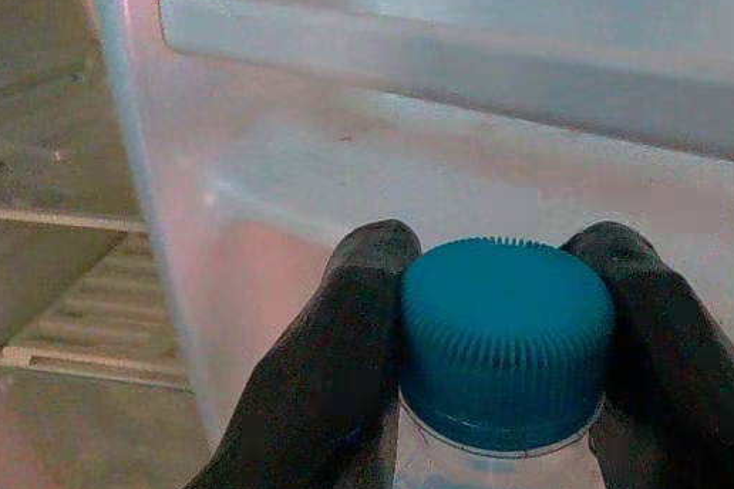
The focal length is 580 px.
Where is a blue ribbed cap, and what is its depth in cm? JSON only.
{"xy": [508, 320], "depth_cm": 6.9}
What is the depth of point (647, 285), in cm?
7.2
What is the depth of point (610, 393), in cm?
7.3
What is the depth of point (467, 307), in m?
0.071
